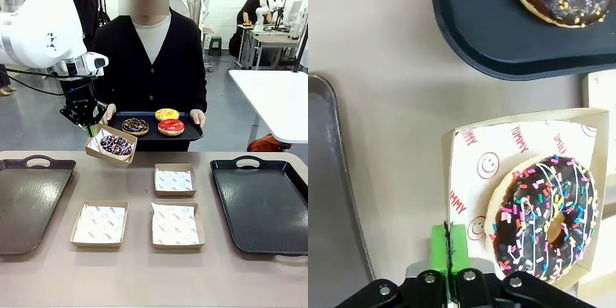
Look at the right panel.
Q1. For this image, determine the depth of the spot at (309, 275). Answer in a sentence.
A1. The spot at (309, 275) sits about 358 millimetres away.

Q2. Determine whether the spot at (357, 232) or the box at (482, 163) is closer to the camera. Answer in a sentence.
A2. It looks like the box at (482, 163) is nearer.

Q3. How far is the spot at (541, 118) from me, looking through this camera? Answer in a sentence.
A3. I'd say 177 millimetres.

Q4. In this picture, how far from the camera is the spot at (422, 225)? Tell me briefly.
A4. Around 369 millimetres.

Q5. Less than 600 millimetres between the lens and the spot at (329, 173)?
A5. yes

Q6. Camera-to-spot at (348, 18) range? Answer in a sentence.
A6. It's roughly 299 millimetres from the lens.

Q7. Not the pixel distance, the real one: how far is the box at (482, 163) from the spot at (357, 232)? Answer in a sentence.
A7. That's roughly 249 millimetres.

Q8. Say how far the spot at (329, 173) is from the spot at (541, 118). Tell me briefly.
A8. About 261 millimetres, straight-line.

